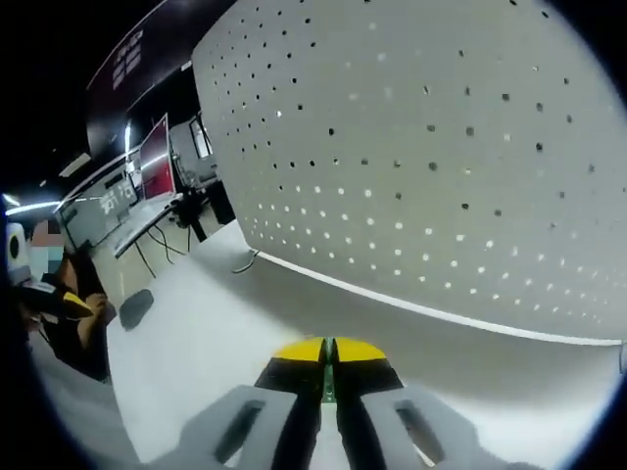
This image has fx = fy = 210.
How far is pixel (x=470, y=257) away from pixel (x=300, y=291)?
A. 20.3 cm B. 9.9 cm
A
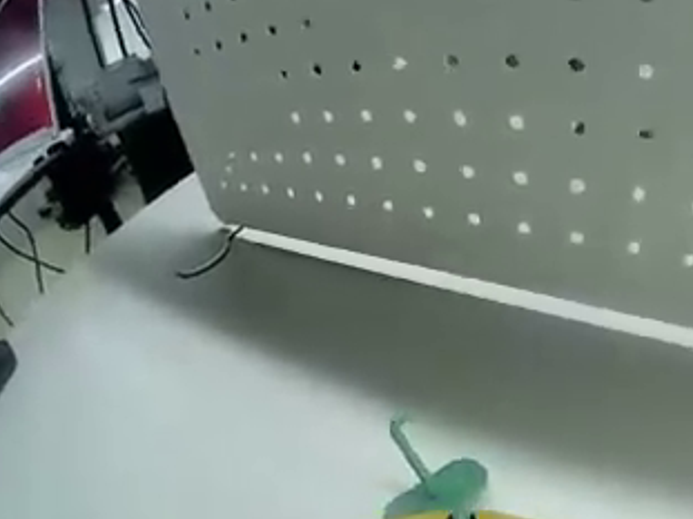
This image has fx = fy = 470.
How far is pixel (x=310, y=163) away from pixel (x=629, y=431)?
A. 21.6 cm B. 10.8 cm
A
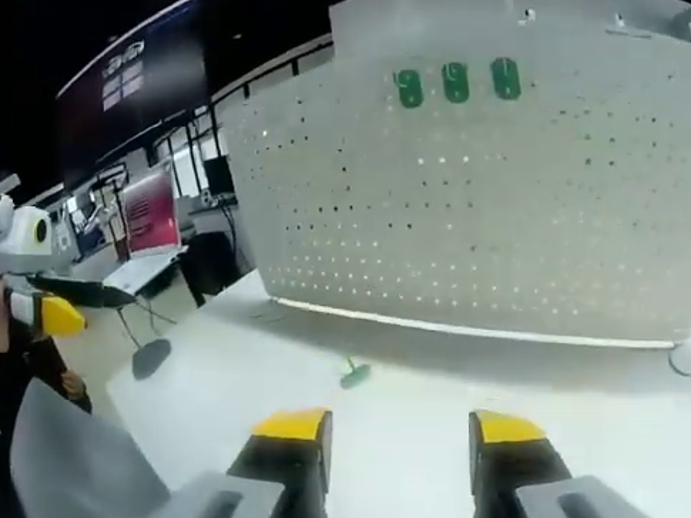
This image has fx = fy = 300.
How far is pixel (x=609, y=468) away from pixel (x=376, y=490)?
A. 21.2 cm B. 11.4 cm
A
